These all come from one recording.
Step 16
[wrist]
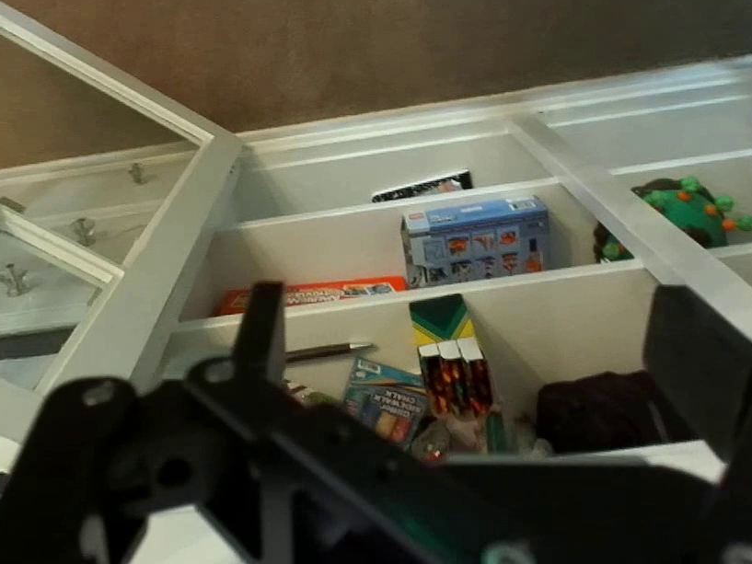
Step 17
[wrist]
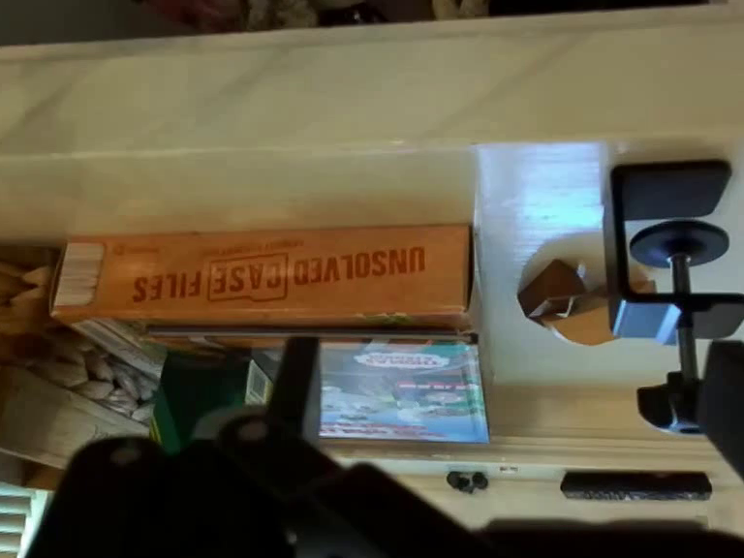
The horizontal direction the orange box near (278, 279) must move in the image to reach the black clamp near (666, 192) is right.
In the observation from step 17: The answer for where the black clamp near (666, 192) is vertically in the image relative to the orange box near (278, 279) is up.
